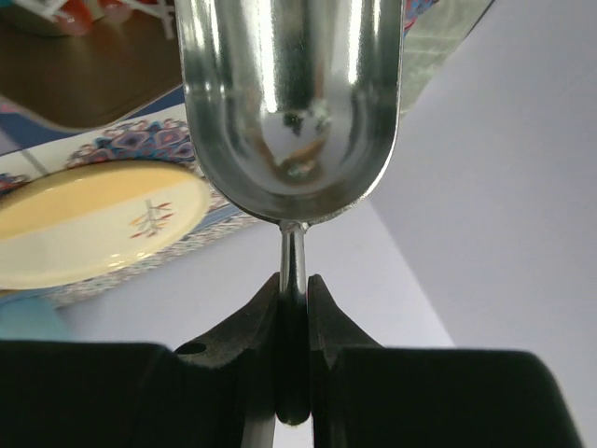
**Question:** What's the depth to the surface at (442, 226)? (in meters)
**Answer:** approx. 0.526 m

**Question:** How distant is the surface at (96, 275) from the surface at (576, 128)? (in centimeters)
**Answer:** approx. 53.1 cm

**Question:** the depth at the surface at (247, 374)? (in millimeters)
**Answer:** approx. 54 mm

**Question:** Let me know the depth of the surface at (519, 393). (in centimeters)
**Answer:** approx. 3.1 cm

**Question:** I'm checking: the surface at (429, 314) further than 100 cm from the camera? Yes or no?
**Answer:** no

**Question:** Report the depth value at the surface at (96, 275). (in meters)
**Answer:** approx. 0.443 m

